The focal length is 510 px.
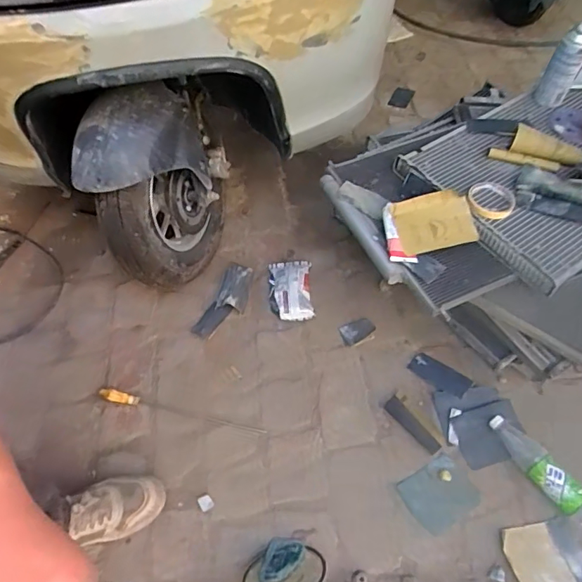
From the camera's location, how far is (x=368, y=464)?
1009 mm

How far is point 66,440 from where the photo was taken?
3.523 ft

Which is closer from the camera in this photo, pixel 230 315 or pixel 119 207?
pixel 119 207

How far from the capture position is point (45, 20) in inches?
30.30

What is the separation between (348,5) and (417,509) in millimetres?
916

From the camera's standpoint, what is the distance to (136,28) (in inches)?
30.66

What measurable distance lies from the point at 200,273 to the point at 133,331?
21.6 cm

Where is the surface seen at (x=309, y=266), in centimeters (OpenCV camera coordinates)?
(4.7, -6.3, 127.2)

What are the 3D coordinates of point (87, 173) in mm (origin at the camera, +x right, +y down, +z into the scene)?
(-386, -223, 958)

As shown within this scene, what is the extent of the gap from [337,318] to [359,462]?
0.335 meters

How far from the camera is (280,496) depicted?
3.197 feet

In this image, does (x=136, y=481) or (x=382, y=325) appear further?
(x=382, y=325)

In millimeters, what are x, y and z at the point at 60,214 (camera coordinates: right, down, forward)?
(-675, -224, 1483)

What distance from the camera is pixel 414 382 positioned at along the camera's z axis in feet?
3.598

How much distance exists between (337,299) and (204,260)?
0.348 meters

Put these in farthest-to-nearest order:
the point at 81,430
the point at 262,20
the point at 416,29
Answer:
the point at 416,29 > the point at 81,430 > the point at 262,20

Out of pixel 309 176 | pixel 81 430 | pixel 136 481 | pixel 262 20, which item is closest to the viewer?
pixel 262 20

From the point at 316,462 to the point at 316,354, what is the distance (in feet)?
0.792

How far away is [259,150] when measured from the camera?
153.4cm

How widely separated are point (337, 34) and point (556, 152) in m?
0.484

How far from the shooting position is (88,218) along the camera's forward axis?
1454mm

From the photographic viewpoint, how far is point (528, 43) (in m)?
1.767

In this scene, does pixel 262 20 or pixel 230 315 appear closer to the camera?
pixel 262 20
